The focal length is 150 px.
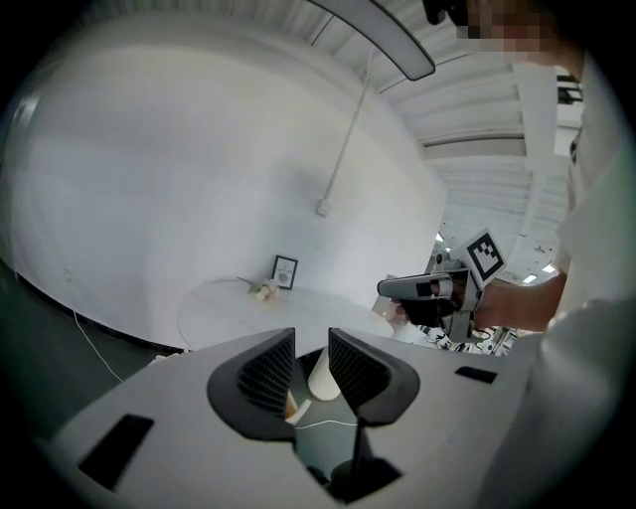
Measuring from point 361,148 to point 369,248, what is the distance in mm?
850

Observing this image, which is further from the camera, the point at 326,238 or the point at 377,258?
the point at 377,258

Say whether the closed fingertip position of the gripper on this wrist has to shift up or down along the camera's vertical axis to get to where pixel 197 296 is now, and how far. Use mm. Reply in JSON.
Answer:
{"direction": "down", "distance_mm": 131}

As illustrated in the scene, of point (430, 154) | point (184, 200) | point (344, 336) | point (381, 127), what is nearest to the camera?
point (344, 336)

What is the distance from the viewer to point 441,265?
20.3 centimetres

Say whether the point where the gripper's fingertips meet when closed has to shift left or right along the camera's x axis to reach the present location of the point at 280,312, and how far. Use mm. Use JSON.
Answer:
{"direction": "left", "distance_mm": 183}

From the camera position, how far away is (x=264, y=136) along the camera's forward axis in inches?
28.72

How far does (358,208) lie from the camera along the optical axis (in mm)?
1154

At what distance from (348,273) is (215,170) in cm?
120.8

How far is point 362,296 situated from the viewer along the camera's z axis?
144.2 cm

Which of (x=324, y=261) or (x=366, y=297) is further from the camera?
(x=366, y=297)

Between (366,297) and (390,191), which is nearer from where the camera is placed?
(390,191)

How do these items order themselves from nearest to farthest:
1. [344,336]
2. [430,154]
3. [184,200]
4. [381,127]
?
[344,336], [184,200], [381,127], [430,154]

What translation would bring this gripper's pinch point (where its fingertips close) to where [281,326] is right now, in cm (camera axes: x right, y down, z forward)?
(-15.7, 25.1, 46.8)

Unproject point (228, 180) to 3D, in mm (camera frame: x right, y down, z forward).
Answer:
(-498, -408, 714)

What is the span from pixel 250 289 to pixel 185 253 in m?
0.449

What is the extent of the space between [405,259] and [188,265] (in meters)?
2.063

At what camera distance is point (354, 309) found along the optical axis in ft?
3.342

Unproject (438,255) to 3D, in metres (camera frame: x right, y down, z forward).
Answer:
(0.212, 0.004, 0.221)

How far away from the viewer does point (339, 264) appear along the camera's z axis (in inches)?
47.44

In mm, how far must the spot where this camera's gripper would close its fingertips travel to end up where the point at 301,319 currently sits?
634

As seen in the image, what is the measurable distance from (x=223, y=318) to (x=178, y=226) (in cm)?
60.0

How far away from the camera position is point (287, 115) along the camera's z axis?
0.742m

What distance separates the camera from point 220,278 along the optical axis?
2.685 feet

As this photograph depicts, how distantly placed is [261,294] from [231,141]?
0.866 metres

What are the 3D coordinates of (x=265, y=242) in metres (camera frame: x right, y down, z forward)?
(-0.321, -0.072, 0.901)

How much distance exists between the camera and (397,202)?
1361mm
